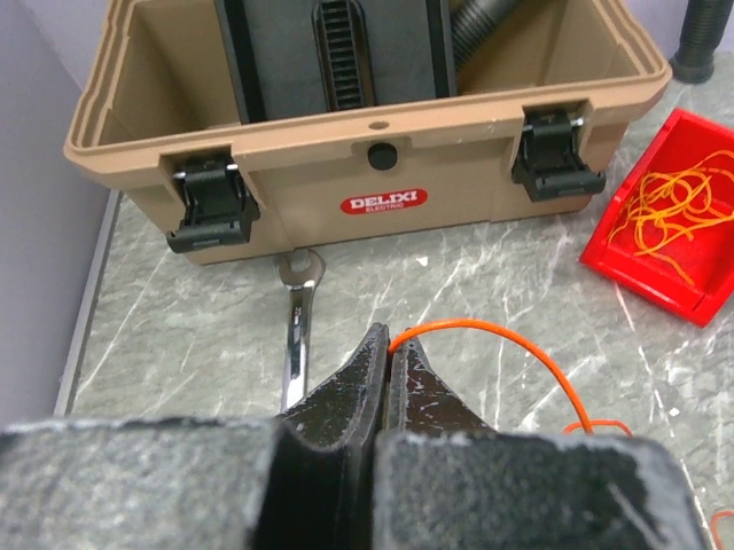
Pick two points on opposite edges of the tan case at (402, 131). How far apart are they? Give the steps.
Real size ~ 42.7 cm
Edge pixels: (70, 131), (624, 131)
Apparent size = 624 - 70 = 554 px
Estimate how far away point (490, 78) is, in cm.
58.3
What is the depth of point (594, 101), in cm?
35.5
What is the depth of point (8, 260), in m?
0.435
